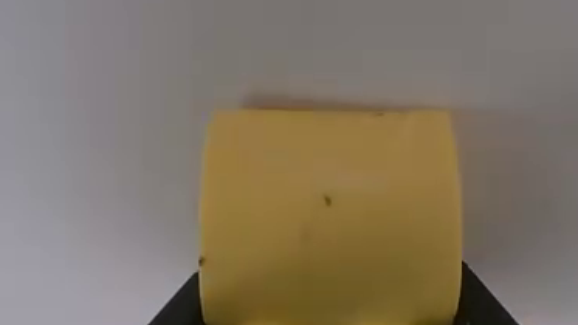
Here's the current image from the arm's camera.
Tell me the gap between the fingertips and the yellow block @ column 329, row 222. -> 2.9 cm
